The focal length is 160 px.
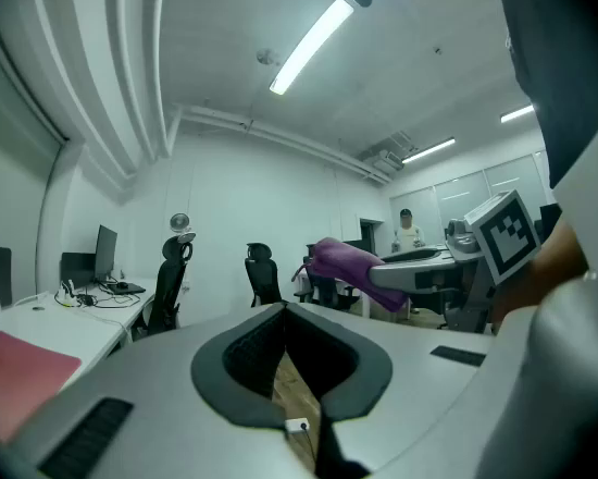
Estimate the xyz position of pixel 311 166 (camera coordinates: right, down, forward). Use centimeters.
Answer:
(26.9, -145.8, 308.0)

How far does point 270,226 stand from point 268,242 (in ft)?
0.765

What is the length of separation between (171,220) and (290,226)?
74.59 inches

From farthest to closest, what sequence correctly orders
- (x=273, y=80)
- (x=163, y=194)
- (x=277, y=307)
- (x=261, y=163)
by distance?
(x=261, y=163), (x=163, y=194), (x=273, y=80), (x=277, y=307)

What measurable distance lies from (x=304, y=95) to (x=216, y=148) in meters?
1.533

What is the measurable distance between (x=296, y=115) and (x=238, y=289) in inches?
111.04

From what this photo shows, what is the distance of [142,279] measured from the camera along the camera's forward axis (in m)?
1.316

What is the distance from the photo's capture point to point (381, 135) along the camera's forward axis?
9.688ft

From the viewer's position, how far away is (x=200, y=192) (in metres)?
1.878

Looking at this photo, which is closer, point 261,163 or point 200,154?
point 200,154

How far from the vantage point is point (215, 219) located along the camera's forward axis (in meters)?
1.973

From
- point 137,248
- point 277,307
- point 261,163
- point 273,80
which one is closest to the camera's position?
point 277,307

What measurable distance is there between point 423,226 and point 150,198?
5.247 m

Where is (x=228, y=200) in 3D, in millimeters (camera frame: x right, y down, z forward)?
(-962, -526, 2088)

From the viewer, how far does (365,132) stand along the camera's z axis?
2.841 metres

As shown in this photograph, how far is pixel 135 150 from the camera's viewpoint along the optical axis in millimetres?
1147

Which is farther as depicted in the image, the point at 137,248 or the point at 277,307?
the point at 137,248

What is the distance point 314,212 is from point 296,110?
1776 mm

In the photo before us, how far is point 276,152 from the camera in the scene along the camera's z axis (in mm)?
2624

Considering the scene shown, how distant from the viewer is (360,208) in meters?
3.873

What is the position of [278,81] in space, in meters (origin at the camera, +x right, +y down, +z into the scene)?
(-0.173, -1.667, 1.277)

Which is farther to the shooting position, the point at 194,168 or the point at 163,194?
the point at 194,168

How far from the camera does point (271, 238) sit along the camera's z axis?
240.3 cm
